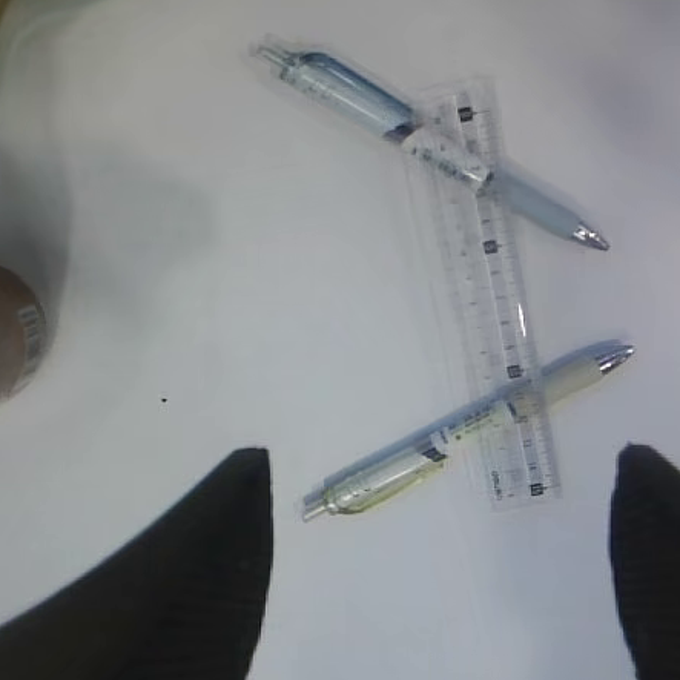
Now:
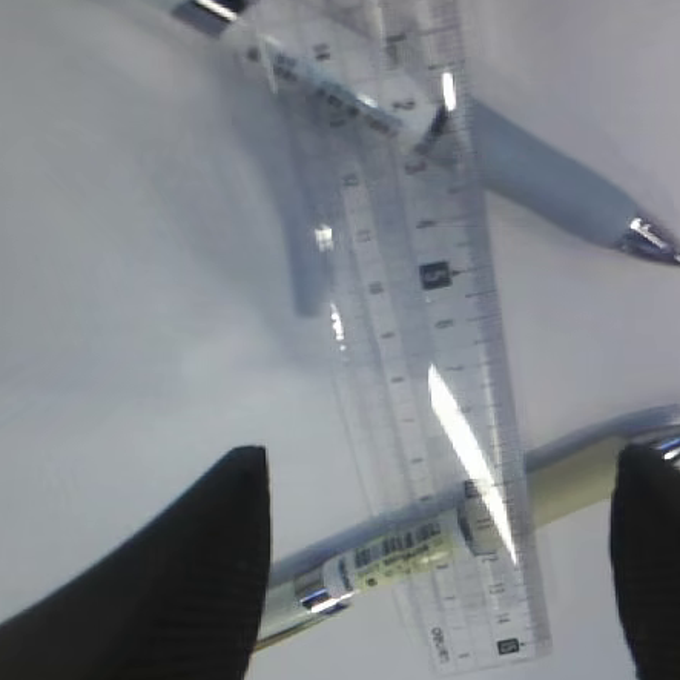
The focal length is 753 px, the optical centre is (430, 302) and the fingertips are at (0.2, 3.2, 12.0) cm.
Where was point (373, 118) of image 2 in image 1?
[462, 174]
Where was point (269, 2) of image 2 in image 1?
[422, 129]
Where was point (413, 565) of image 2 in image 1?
[481, 423]
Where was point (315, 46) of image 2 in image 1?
[440, 145]
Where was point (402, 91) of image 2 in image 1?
[475, 162]
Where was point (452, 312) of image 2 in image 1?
[498, 267]
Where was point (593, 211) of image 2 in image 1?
[558, 222]
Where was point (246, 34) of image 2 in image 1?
[412, 142]
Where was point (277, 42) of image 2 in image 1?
[425, 145]
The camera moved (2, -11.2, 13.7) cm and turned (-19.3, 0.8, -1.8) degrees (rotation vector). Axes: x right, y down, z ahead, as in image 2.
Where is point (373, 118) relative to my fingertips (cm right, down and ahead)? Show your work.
In image 1: (462, 174)
Lens distortion: small
Corrected for the turn = (462, 174) rotated by (19.3, -0.8, 1.8) degrees = (464, -113)
Shift in y = -113 - 118 = -231 px
Pixels from centre = -113 - 302 = -415 px
Depth = (focal length * move down - pixels from centre * move ahead) / shift = (753 * (-11.2) - (-415) * 13.7) / (-231) = (-8433.6 - (-5685.5)) / (-231) = -2748.1 / (-231) = 11.9 cm
Right of the camera = (x - centre x) * depth / focal length = (373 - 430) * 11.9 / 753 = -0.9 cm
Down from the camera = (y - centre y) * depth / focal length = (118 - 302) * 11.9 / 753 = -2.9 cm
From the fingertips = (right, down, depth) - fingertips = (-0.9, -2.9, 11.9) - (0.2, 3.2, 12.0) = (-1.1, -6.1, -0.1) cm
Between the fingers? no
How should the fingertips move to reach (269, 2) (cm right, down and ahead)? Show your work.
In image 1: (422, 129)
Lens distortion: small
Corrected for the turn = (422, 129) rotated by (19.3, -0.8, 1.8) degrees = (420, -173)
Shift in y = -173 - 2 = -175 px
Pixels from centre = -173 - 302 = -475 px
Depth = (focal length * move down - pixels from centre * move ahead) / shift = (753 * (-11.2) - (-475) * 13.7) / (-175) = (-8433.6 - (-6507.5)) / (-175) = -1926.1 / (-175) = 11.0 cm
Right of the camera = (x - centre x) * depth / focal length = (269 - 430) * 11.0 / 753 = -2.4 cm
Down from the camera = (y - centre y) * depth / focal length = (2 - 302) * 11.0 / 753 = -4.4 cm
From the fingertips = (right, down, depth) - fingertips = (-2.4, -4.4, 11.0) - (0.2, 3.2, 12.0) = (-2.6, -7.6, -1.0) cm
Between the fingers? no
